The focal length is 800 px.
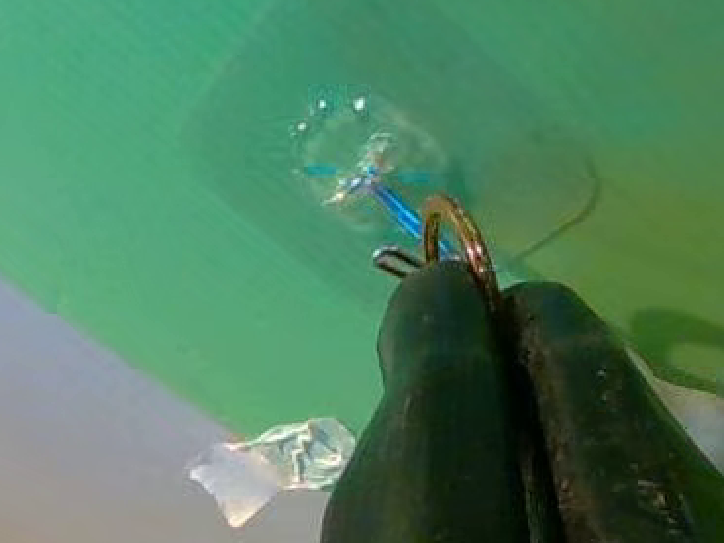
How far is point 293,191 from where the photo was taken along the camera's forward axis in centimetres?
13.7

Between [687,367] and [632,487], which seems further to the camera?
[687,367]

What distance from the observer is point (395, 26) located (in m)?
0.110

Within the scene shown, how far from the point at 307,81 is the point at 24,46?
0.172ft

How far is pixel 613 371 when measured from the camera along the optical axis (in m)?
0.070

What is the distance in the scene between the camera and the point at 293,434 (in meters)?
0.198

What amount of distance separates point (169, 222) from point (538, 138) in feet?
0.251

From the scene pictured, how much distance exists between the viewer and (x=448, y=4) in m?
0.105

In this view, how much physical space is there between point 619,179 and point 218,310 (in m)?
0.093

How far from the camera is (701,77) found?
0.101m

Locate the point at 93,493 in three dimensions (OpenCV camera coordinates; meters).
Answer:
(-0.095, 0.079, 0.292)

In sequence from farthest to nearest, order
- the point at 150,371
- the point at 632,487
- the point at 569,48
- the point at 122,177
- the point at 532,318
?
the point at 150,371, the point at 122,177, the point at 569,48, the point at 532,318, the point at 632,487

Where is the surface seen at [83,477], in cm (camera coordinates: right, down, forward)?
(-9.5, 7.1, 28.4)

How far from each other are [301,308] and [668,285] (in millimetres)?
72

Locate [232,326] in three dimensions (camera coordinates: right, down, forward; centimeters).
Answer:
(-2.8, 1.2, 17.6)

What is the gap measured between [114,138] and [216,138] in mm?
22

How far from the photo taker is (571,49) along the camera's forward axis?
104mm

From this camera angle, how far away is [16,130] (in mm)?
156

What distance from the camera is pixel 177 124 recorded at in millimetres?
138

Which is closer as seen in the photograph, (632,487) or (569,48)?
(632,487)

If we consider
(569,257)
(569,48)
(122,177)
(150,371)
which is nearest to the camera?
(569,48)

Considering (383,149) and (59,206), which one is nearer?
(383,149)

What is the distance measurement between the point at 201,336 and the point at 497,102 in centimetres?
9.9
